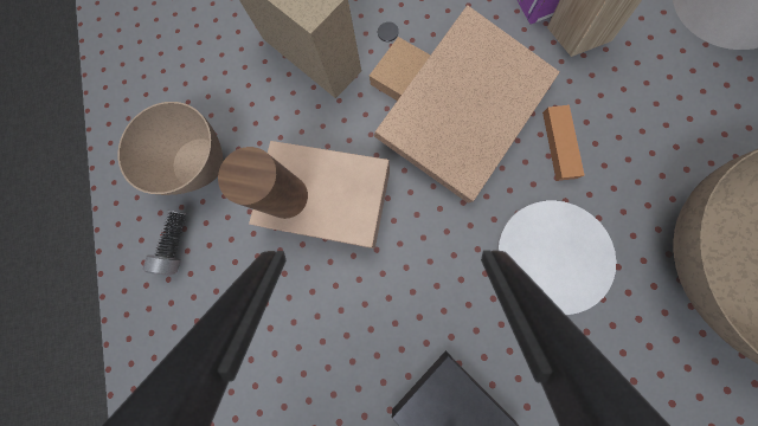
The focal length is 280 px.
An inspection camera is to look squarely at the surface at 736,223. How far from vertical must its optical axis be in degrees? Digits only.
0
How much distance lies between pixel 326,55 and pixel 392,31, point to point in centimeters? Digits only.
9.8
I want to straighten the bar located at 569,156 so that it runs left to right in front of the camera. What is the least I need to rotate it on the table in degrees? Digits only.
85
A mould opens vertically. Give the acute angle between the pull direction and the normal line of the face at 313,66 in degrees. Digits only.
90
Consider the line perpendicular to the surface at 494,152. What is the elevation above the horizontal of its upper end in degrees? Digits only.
81
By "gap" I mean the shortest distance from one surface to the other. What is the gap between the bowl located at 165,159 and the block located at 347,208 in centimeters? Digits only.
4.2
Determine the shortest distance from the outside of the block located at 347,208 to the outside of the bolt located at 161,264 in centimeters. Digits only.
7.1
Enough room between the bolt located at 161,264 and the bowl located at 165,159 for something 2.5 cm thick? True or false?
false
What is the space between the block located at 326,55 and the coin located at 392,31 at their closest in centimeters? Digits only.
3.8
